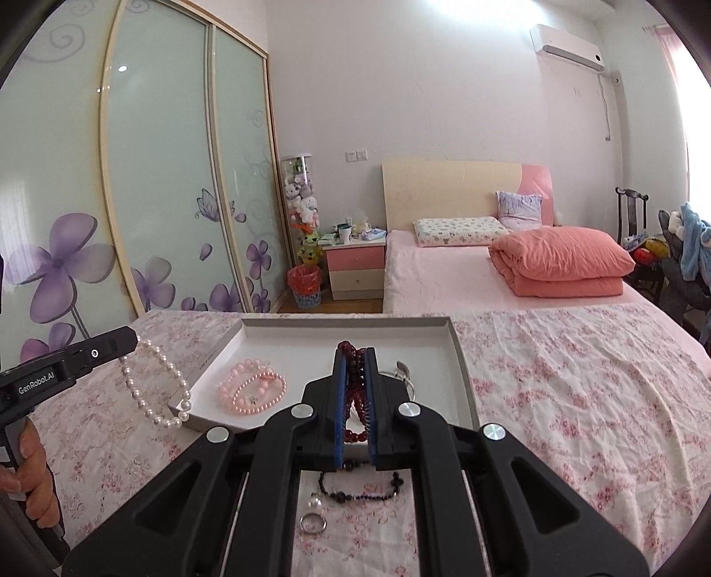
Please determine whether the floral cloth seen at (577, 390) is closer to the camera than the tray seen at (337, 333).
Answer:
Yes.
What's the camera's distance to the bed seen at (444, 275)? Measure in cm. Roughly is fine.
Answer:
The depth is 133 centimetres.
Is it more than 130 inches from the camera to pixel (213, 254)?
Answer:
No.
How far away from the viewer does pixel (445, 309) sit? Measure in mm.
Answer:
Roughly 1048 millimetres.
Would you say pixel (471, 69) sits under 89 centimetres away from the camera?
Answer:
No.
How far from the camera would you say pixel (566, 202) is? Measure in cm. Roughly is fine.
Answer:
187 centimetres from the camera.
